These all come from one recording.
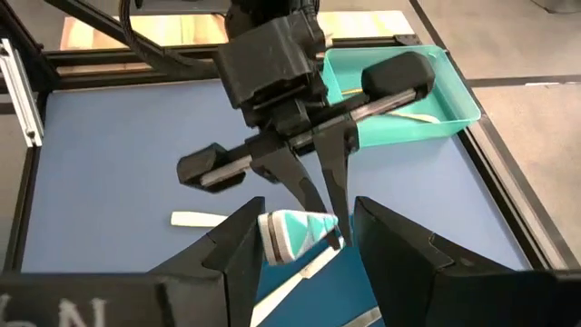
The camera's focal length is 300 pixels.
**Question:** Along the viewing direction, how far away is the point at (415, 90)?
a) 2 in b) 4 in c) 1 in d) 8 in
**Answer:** d

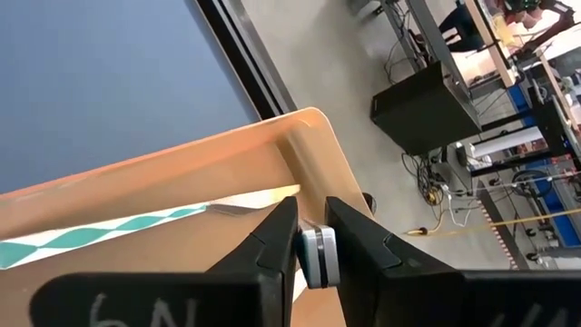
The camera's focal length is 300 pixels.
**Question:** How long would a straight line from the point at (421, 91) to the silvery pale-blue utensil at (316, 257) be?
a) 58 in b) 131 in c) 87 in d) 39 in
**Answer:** c

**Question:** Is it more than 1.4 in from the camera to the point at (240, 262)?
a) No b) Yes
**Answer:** b

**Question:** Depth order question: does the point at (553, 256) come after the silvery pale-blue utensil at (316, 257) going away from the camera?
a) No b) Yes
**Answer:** b

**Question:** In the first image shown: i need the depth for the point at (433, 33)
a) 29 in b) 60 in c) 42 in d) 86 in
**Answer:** d

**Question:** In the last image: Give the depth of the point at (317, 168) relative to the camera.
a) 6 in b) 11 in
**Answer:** b

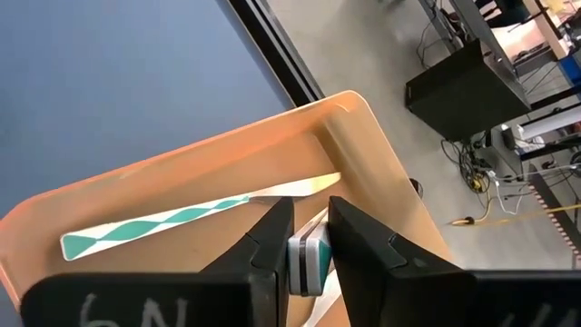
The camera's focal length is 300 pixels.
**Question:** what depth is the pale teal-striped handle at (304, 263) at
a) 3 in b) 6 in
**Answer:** a

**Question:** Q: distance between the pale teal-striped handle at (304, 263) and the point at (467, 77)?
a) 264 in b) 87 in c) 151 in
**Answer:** b

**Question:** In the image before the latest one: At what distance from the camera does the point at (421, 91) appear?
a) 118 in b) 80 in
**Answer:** b

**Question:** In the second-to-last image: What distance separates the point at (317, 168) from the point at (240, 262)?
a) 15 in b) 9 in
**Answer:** b

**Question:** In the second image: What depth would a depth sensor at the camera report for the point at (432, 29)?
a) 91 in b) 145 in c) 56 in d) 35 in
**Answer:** a

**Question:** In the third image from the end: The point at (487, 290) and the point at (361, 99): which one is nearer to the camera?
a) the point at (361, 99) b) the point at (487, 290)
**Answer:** b

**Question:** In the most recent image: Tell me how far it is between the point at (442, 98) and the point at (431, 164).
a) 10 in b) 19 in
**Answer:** b

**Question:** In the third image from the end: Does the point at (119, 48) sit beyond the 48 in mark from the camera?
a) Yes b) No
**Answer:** b

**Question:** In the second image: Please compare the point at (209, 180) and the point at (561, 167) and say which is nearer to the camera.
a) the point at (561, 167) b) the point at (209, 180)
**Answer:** b

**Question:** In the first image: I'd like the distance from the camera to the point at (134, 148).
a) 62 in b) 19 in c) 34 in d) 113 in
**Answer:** b

